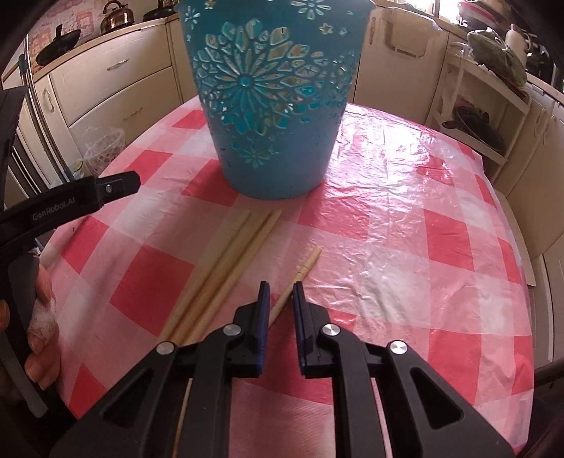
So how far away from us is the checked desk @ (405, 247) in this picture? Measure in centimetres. About 14.9cm
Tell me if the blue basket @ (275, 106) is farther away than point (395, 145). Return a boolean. False
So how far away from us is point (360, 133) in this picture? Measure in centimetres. About 24.6cm
